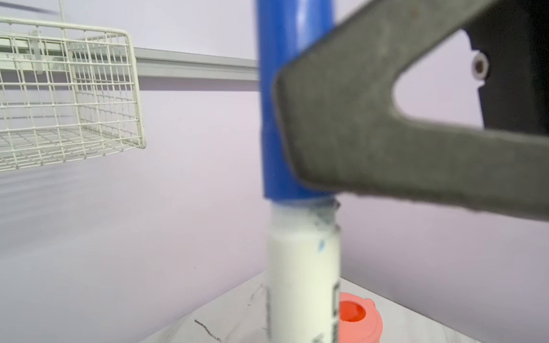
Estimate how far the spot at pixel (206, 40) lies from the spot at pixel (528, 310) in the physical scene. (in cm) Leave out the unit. 63.7
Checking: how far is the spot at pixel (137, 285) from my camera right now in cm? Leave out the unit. 48.5
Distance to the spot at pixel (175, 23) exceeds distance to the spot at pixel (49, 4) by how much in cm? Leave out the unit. 10.0
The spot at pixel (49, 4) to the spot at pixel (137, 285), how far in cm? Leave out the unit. 33.8
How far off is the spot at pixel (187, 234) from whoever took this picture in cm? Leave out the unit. 53.3
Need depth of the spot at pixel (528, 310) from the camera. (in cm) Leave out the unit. 46.3
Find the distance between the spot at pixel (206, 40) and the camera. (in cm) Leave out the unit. 50.8
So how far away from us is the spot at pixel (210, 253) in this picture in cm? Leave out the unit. 57.2
